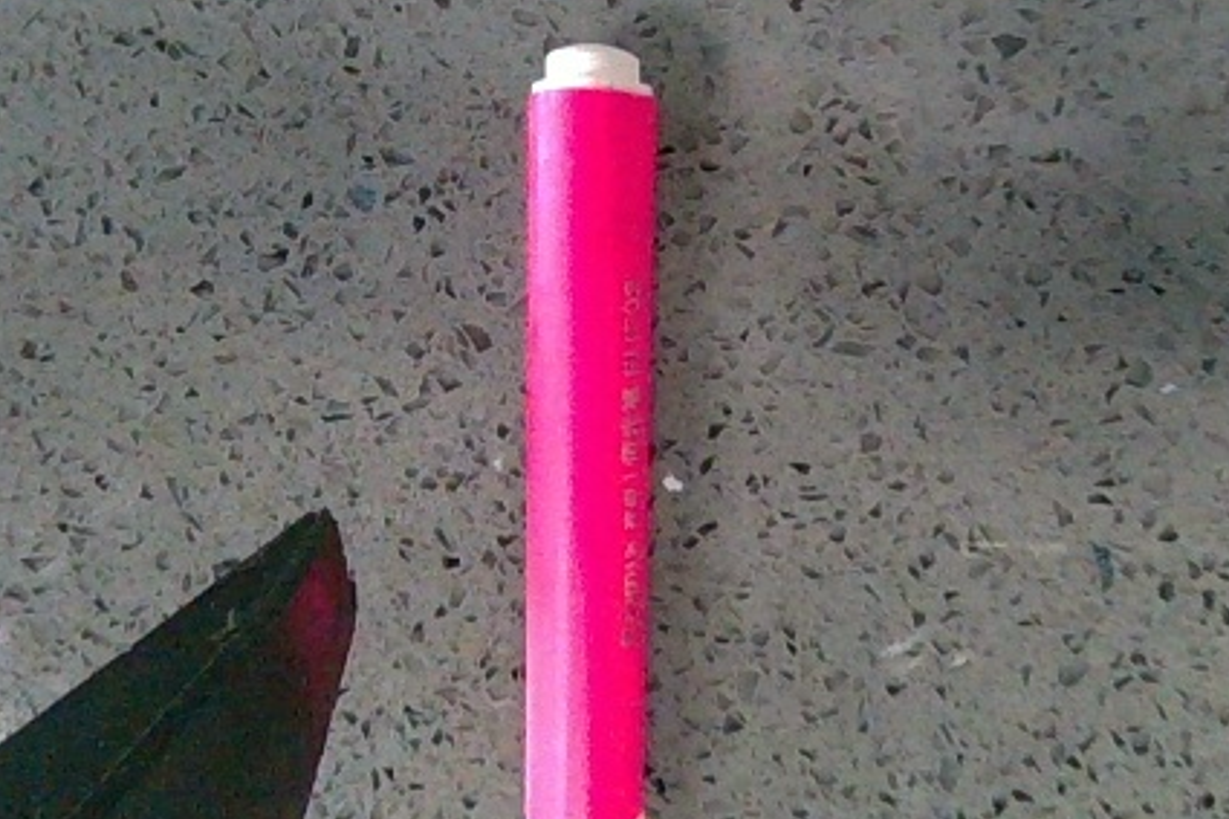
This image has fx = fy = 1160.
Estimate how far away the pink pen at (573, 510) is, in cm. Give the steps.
Real span ~ 1.5 cm
Edges: (527, 510), (649, 510)
Span in the image = 649 - 527 = 122 px
Depth = focal length * real span / span in the image = 1160 * 1.5 / 122 = 14.3 cm
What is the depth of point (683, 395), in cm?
15.4
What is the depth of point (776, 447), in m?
0.153
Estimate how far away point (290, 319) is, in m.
0.159
